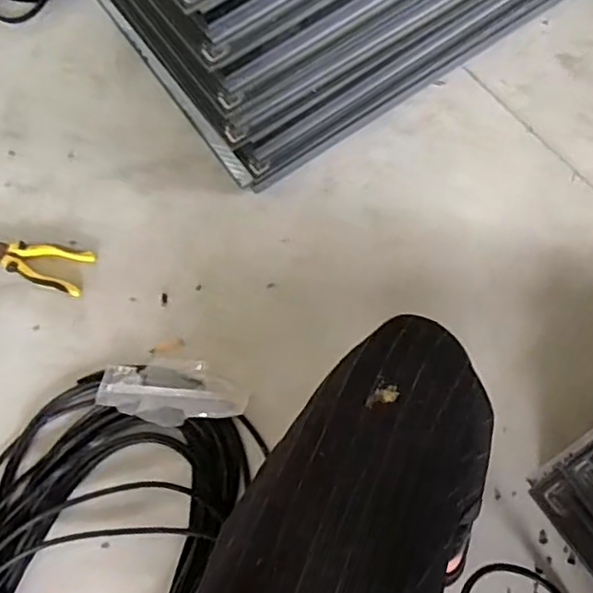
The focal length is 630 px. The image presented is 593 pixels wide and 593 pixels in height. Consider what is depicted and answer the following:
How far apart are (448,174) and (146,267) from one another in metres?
0.505

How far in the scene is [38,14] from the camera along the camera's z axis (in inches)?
49.97

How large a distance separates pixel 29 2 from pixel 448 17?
770 millimetres

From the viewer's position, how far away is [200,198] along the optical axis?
1082mm

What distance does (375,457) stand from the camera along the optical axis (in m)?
0.387

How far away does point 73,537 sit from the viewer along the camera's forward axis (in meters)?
0.919

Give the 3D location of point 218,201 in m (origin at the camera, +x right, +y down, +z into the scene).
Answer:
(-0.119, -0.151, 1.070)

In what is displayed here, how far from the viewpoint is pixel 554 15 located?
109.9 centimetres

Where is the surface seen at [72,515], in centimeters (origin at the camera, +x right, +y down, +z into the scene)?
(-30.4, 30.8, 92.3)

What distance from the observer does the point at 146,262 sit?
105.5 cm

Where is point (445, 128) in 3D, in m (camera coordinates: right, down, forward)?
(0.252, -0.278, 1.039)

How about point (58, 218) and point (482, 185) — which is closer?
point (482, 185)

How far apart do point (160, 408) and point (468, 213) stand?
21.69 inches

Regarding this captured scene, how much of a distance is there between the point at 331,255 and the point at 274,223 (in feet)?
0.354

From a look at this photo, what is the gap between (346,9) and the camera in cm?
84.7

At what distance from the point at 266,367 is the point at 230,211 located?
0.270 meters

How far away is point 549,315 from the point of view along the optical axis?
905mm

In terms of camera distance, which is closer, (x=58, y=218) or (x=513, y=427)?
(x=513, y=427)

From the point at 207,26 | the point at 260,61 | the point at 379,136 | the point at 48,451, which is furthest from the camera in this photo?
the point at 379,136

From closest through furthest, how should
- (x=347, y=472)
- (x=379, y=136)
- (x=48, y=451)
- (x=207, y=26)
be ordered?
(x=347, y=472), (x=207, y=26), (x=48, y=451), (x=379, y=136)

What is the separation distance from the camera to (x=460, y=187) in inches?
39.23

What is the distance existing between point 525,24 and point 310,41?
0.478 m

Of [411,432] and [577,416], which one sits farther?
[577,416]
